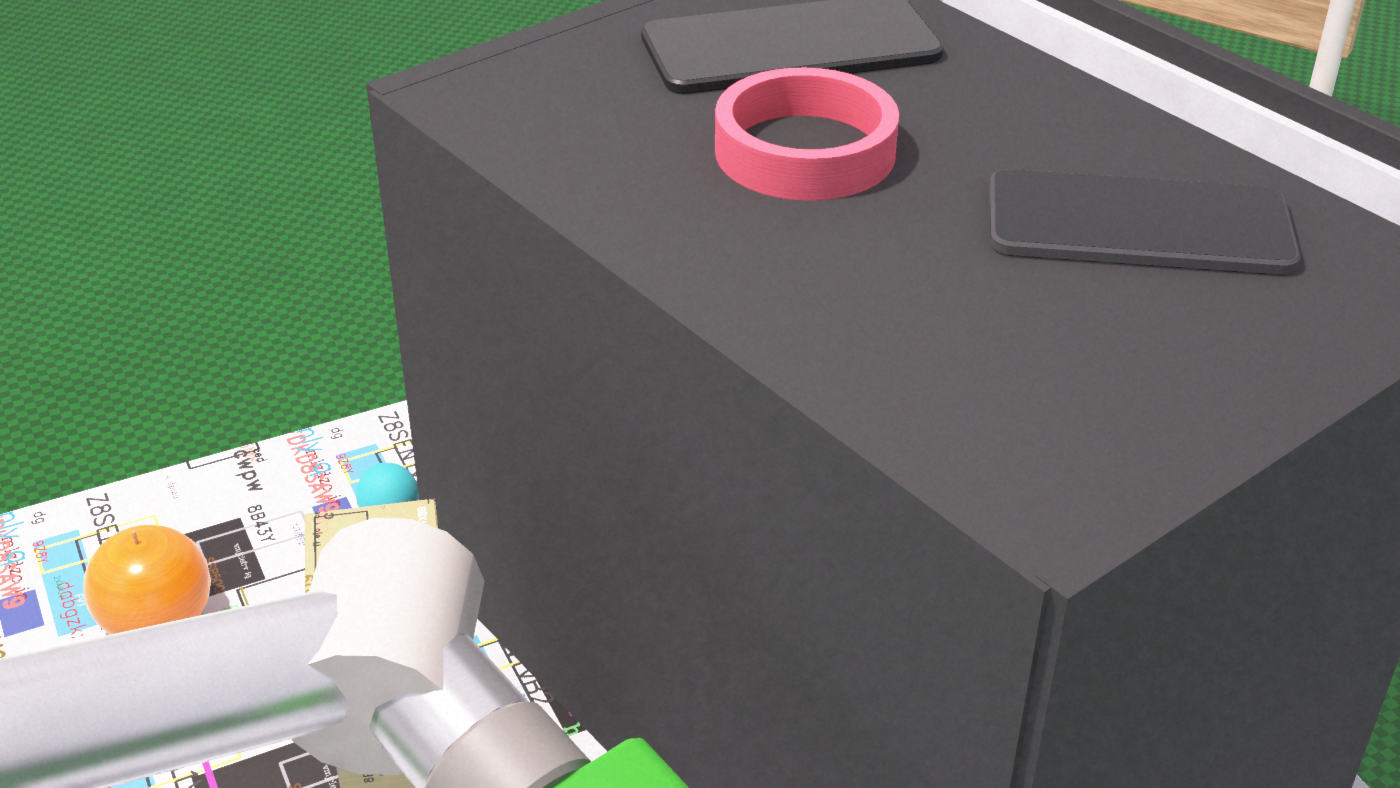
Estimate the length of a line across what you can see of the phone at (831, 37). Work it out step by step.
Real size ≈ 16.0 cm
Opposite edges: (652, 58), (928, 27)
Apparent size = √((928 − 652)² + (58 − 27)²) = 278 px
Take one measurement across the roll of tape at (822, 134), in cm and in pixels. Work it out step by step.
Real size ≈ 9.0 cm
Opposite edges: (715, 134), (896, 134)
Apparent size = 896 − 715 = 181 px
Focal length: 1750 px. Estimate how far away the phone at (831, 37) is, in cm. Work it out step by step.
Depth = focal length × real size ÷ apparent size = 1750 × 16.0 ÷ 278 = 100.7 cm
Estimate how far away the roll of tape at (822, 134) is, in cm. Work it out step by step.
Depth = focal length × real size ÷ apparent size = 1750 × 9.0 ÷ 181 = 87.0 cm
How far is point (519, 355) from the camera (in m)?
0.931
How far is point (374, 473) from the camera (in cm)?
118.7
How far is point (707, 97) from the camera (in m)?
0.947
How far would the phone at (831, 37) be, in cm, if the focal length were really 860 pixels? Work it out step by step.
Depth = focal length × real size ÷ apparent size = 860 × 16.0 ÷ 278 = 49.5 cm
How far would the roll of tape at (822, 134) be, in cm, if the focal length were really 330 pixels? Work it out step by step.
Depth = focal length × real size ÷ apparent size = 330 × 9.0 ÷ 181 = 16.4 cm
